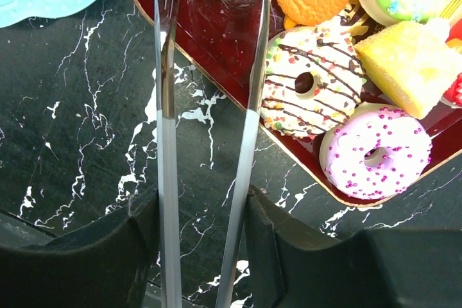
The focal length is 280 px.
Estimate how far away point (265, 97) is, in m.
0.170
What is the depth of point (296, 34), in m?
0.159
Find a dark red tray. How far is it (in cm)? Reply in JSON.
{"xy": [221, 39], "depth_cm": 18.8}
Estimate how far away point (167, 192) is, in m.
0.125
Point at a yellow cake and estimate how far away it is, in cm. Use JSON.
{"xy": [410, 61], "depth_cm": 13.9}
